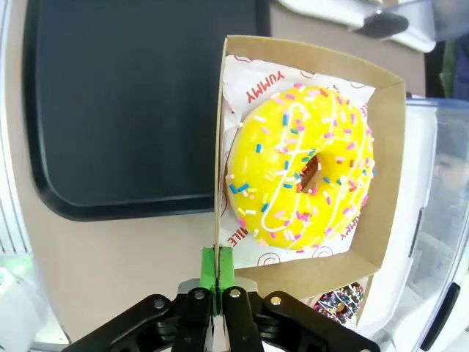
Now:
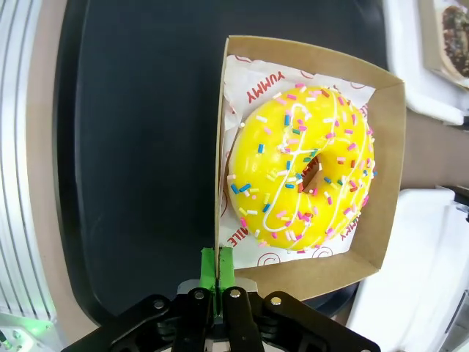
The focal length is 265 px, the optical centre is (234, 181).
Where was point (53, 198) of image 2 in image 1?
[21, 105]
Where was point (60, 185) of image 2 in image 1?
[26, 93]
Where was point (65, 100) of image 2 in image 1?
[33, 38]
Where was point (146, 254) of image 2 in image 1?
[83, 138]
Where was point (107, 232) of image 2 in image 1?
[56, 124]
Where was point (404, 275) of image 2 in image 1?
hidden
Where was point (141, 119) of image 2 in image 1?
[79, 42]
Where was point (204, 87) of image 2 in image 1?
[120, 16]
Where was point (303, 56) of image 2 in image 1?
moved
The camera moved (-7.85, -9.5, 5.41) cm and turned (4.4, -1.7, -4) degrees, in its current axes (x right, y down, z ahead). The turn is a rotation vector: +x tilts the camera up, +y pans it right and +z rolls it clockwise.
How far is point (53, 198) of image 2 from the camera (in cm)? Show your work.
Match in image 1: (21, 105)
Lens distortion: too large to triangulate
Estimated depth ~ 17.3 cm
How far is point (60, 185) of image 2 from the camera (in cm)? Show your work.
Match in image 1: (26, 93)
Lens distortion: too large to triangulate
Estimated depth ~ 16.6 cm
